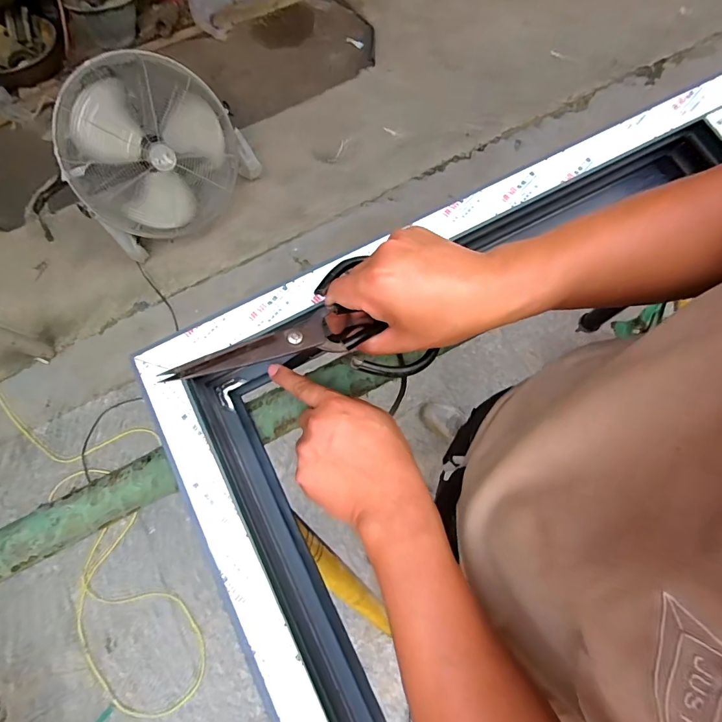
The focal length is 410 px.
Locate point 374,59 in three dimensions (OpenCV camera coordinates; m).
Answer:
(0.066, -1.431, 1.962)

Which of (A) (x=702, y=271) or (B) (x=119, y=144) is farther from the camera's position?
(B) (x=119, y=144)

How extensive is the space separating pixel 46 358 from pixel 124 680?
3.820 feet

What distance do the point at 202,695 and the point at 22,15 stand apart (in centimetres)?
296.7

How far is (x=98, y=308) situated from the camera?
1628 millimetres

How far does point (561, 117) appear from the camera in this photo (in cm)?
187.2

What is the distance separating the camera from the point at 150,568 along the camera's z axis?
4.775ft

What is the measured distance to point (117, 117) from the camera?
1.312m

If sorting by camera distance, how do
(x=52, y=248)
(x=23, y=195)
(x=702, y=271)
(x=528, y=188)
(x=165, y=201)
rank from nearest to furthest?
(x=702, y=271) → (x=528, y=188) → (x=165, y=201) → (x=52, y=248) → (x=23, y=195)

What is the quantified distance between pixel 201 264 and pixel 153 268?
182mm

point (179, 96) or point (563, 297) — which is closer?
point (563, 297)

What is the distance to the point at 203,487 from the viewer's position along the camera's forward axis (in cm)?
35.1

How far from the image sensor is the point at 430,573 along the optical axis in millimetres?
309

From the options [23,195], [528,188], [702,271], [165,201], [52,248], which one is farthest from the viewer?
[23,195]

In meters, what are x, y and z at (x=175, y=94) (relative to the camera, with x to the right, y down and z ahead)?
(-0.627, -0.902, 1.399)

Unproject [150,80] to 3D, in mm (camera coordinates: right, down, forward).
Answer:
(-682, -908, 1338)

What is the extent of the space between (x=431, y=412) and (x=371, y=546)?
48.81 inches

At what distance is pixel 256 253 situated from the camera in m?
1.715

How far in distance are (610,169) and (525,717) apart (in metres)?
0.492

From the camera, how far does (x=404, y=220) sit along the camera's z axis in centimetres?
171.9

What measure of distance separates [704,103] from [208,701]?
188.7 cm

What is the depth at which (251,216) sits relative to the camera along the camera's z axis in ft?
5.580
